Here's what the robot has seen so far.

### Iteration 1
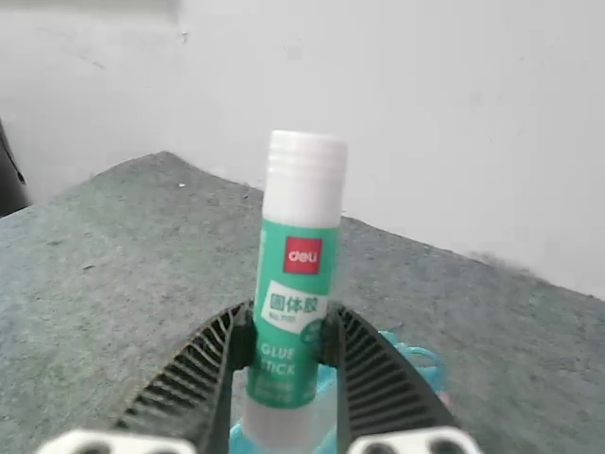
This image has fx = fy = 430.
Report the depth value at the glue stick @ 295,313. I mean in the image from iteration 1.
Somewhere near 12.2 centimeters.
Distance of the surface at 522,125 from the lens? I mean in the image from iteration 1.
It's roughly 41.5 centimeters from the lens.

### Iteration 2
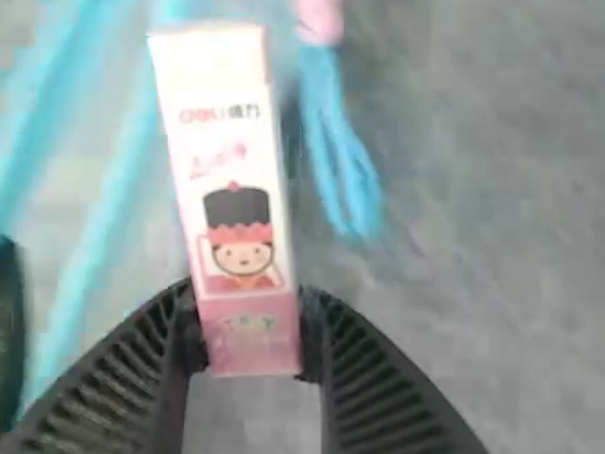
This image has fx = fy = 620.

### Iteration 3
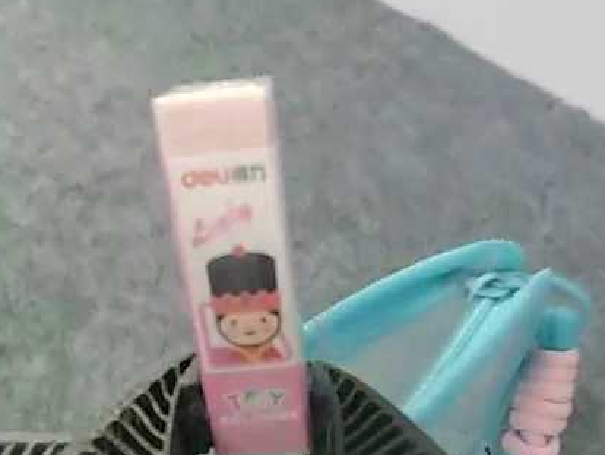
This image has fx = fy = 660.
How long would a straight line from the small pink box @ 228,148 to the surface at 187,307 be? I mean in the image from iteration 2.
Around 3.5 centimeters.
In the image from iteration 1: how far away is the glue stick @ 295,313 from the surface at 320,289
About 1.0 centimeters.
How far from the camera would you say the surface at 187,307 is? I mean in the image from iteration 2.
Roughly 12.4 centimeters.
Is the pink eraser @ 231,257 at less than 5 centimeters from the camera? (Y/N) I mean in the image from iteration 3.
N.
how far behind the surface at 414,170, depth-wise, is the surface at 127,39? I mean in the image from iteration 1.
Estimated 10.2 centimeters.
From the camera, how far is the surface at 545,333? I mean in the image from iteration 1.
I'd say 40.1 centimeters.
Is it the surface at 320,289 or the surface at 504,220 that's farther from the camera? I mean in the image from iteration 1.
The surface at 504,220 lies farther out.
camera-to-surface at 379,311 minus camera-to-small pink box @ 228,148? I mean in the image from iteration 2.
About 15.2 centimeters.
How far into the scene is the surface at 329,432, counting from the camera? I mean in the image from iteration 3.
That's 11.5 centimeters.
